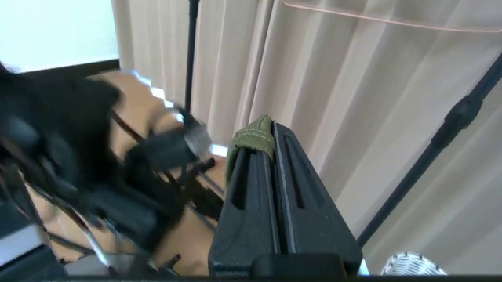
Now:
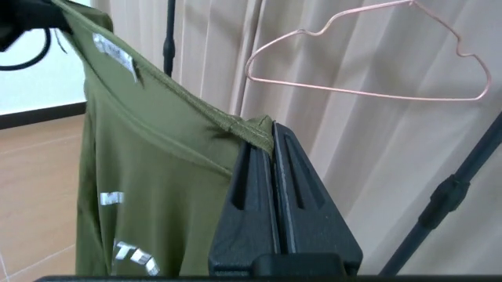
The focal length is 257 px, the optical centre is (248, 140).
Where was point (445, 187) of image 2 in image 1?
[460, 107]
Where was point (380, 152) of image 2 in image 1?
[397, 95]
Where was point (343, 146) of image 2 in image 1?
[362, 91]
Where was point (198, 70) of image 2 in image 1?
[221, 18]
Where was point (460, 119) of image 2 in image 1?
[482, 58]
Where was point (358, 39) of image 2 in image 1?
out of view
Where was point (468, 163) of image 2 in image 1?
[484, 82]
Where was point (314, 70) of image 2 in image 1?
[337, 12]
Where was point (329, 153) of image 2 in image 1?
[347, 99]
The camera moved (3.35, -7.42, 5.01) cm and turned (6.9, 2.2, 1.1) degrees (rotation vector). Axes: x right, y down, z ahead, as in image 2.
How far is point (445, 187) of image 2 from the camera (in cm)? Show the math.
In image 1: (460, 107)
Lens distortion: small
With the camera's turn undone = (460, 107) rotated by (-6.9, -2.2, -1.1) degrees = (442, 135)
Parallax in y = 135 − 187 = -52 px
Pixels from centre = 135 − 140 = -5 px
Depth = (focal length × move down − pixels from centre × move ahead) ÷ parallax = (257 × (-7.42) − (-5) × 5.01) ÷ (-52) = (-1906.94 − (-25.05)) ÷ (-52) = -1881.89 ÷ (-52) = 36.2 cm
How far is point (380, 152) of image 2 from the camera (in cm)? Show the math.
In image 1: (397, 95)
Lens distortion: small
With the camera's turn undone = (397, 95) rotated by (-6.9, -2.2, -1.1) degrees = (382, 124)
Parallax in y = 124 − 152 = -28 px
Pixels from centre = 124 − 140 = -16 px
Depth = (focal length × move down − pixels from centre × move ahead) ÷ parallax = (257 × (-7.42) − (-16) × 5.01) ÷ (-28) = (-1906.94 − (-80.16)) ÷ (-28) = -1826.78 ÷ (-28) = 65.2 cm
